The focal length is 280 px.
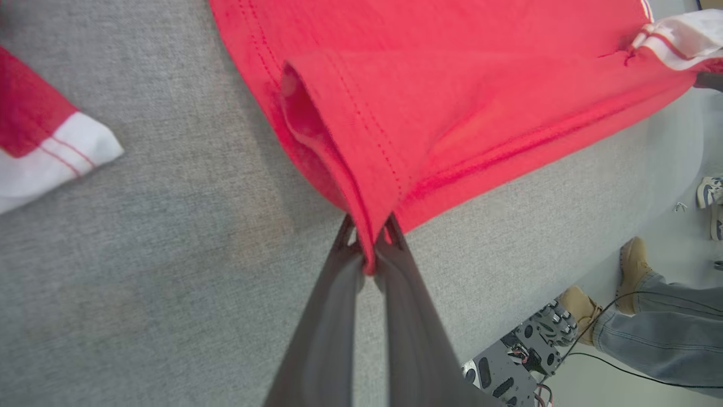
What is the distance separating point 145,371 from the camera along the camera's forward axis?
113 mm

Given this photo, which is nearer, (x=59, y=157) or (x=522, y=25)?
(x=59, y=157)

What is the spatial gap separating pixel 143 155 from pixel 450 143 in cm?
14.8

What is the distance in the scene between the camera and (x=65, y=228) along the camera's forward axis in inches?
3.86

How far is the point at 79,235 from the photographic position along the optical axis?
10.0cm

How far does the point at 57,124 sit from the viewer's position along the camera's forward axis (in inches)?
3.50

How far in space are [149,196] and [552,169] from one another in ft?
0.85

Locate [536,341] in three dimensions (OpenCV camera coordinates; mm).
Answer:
(334, 280, 514)

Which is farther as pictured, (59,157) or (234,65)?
(234,65)

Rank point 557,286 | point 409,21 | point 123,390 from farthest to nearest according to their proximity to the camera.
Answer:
1. point 557,286
2. point 409,21
3. point 123,390

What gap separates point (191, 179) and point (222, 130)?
0.02 metres

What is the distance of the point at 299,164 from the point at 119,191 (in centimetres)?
7.1

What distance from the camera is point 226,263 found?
0.12 metres

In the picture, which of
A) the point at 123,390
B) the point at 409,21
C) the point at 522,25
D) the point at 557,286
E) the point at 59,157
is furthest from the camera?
the point at 557,286

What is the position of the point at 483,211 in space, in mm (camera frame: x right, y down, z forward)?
(83, 12, 188)

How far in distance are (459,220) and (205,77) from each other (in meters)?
0.16

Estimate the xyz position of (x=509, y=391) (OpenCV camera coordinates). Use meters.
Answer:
(0.288, 0.383, 0.519)

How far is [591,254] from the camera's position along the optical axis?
273 millimetres

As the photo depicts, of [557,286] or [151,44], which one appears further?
[557,286]

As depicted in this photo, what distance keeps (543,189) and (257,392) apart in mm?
234

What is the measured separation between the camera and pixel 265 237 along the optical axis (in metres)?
0.13

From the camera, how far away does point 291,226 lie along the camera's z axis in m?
0.13

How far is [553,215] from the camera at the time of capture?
22.5 cm
